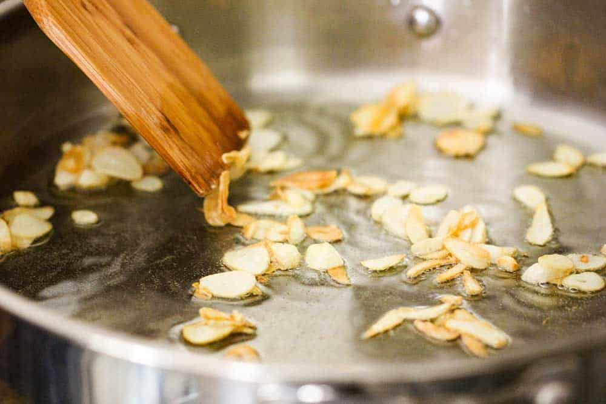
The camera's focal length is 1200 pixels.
Which sits in front relative to the camera, the pale garlic slice seen at x=480, y=332 or the sliced garlic seen at x=276, y=208?
That would be the pale garlic slice.
Tell me the actual length of the sliced garlic seen at x=276, y=208. Answer in centimeters.
My estimate is 2.3cm.
Need to know how long the pale garlic slice seen at x=480, y=332 is before moving on. Answer in centimeters.
I'd guess 1.7cm.
